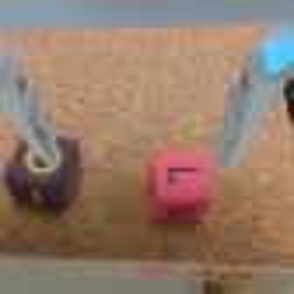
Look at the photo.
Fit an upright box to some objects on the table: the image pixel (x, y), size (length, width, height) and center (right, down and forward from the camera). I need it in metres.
pink letter cube: [180, 180]; [0.037, 0.035, 0.037]; [0.019, 0.027, 0.241] m

